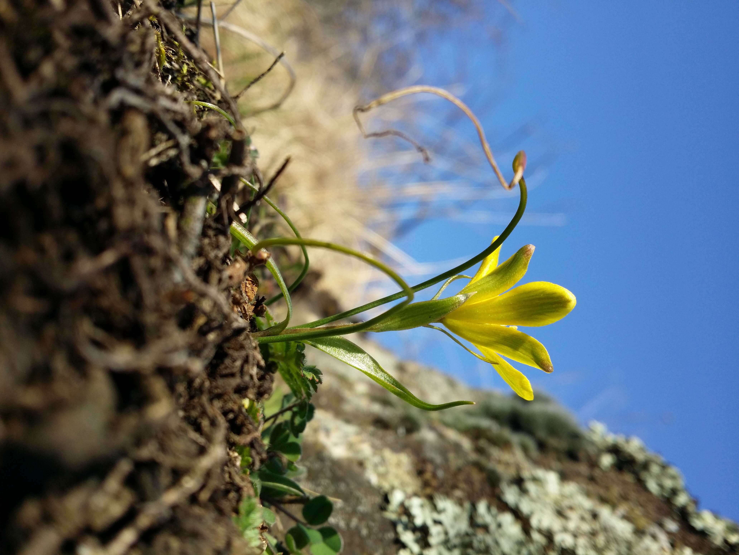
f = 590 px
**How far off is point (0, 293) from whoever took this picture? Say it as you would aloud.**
Four centimetres

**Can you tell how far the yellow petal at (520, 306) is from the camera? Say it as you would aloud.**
Seven centimetres

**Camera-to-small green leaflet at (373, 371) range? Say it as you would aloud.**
Seven centimetres

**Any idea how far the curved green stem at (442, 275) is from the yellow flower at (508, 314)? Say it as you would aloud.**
One centimetre

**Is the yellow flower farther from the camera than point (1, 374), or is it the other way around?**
The yellow flower

